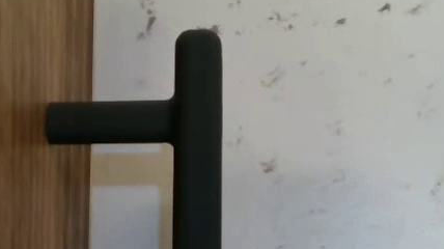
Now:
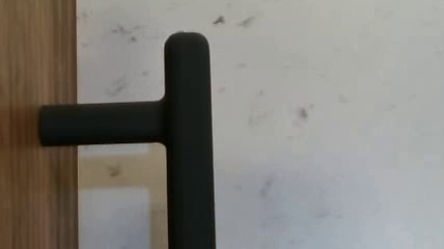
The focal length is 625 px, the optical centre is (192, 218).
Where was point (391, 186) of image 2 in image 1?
out of view
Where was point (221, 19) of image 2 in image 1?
[388, 6]
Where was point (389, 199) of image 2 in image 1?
out of view
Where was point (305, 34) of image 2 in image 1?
out of view
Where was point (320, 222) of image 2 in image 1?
out of view
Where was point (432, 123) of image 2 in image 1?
out of view
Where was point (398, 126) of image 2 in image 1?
out of view
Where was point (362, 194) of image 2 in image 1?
out of view
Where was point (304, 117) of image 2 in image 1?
out of view
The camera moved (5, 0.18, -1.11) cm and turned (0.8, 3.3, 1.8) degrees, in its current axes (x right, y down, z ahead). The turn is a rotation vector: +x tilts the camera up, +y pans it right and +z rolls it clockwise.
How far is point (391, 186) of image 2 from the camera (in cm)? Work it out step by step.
Same point in image 1: out of view, so can't triangulate
Depth by eye ≈ 26.0 cm
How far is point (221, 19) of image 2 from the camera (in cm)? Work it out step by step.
Same point in image 1: (388, 6)
Lens distortion: small
With the camera's turn undone = (388, 6) rotated by (-0.8, -3.3, -1.8) degrees = (342, 14)
Parallax in x = 342 - 221 = 121 px
Pixels from centre = 342 - 192 = 150 px
Depth = (focal length × move right - pixels from centre × move ahead) / parallax = (625 × 5 - 150 × (-1.11)) / 121 = (3125 - (-166.5)) / 121 = 3291.5 / 121 = 27.2 cm
